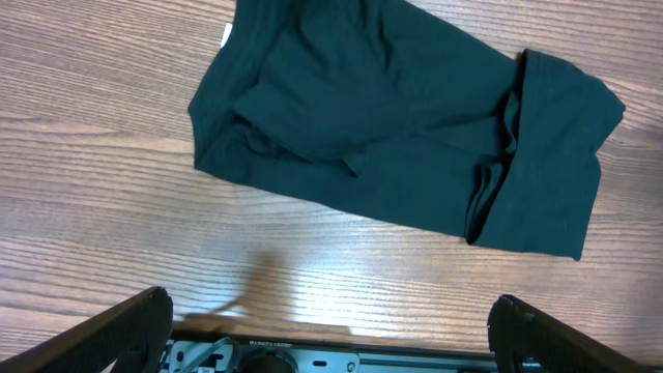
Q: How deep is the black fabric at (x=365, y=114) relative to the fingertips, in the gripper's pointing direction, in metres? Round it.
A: 0.30 metres
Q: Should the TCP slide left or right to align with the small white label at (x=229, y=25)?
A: left
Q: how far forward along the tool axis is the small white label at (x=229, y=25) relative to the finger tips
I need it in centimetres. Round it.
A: 31 centimetres
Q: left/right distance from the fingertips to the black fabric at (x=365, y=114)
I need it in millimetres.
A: right by 36 millimetres
